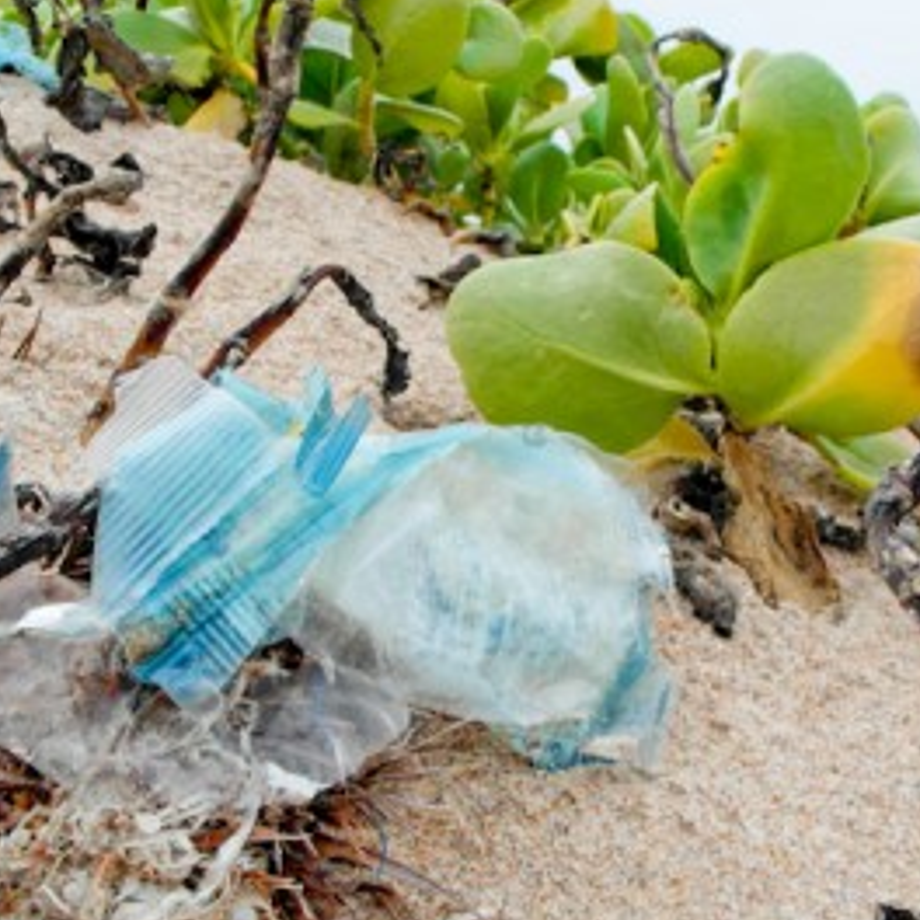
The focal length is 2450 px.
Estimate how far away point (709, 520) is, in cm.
89.8
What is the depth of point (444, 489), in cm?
69.0
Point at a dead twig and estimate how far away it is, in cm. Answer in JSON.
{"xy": [273, 113], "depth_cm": 77.7}
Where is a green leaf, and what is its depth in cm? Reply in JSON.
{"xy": [852, 336], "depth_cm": 83.4}
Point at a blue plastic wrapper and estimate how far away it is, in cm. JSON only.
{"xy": [385, 562], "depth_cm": 66.9}
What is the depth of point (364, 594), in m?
0.666
